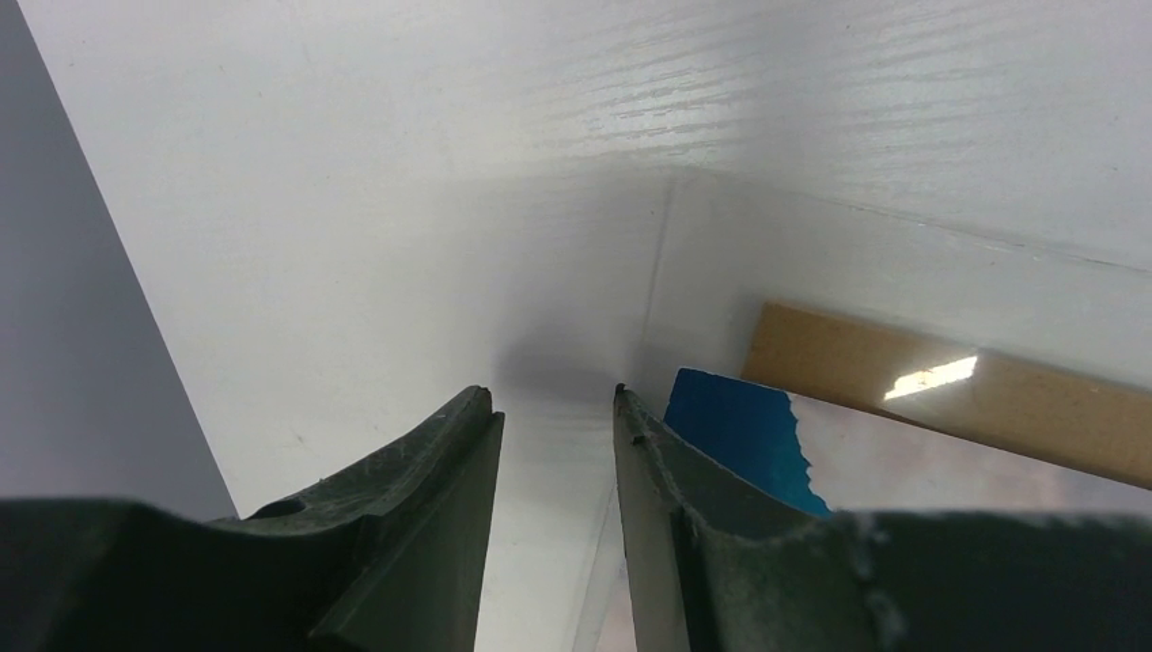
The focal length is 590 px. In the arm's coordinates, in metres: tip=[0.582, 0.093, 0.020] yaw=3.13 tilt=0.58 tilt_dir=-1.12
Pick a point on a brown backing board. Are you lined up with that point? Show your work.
Brown backing board: pixel (1061, 417)
Going straight down, the gripper lands at: (557, 393)
Offset right in the picture ≈ 0.108 m
Offset up in the picture ≈ 0.012 m, after correcting for the viewing angle (in raw pixels, the point is below the landing spot)
Picture right, in the arm's axes = (cos(yaw), sin(yaw)) = (cos(3.13), sin(3.13)) = (-1.000, 0.012)
Picture up, in the arm's axes = (-sin(yaw), cos(yaw)) = (-0.012, -1.000)
Move = offset right * picture right + offset up * picture up = 0.108 * (-1.000, 0.012) + 0.012 * (-0.012, -1.000) = (-0.108, -0.011) m
Target = tip + move = (0.582, 0.093) + (-0.108, -0.011) = (0.474, 0.082) m
Length of the move = sqrt((-0.108)^2 + (-0.011)^2) = 0.109 m
Lined up (within 0.02 m)? 0.109 >= 0.02, so no
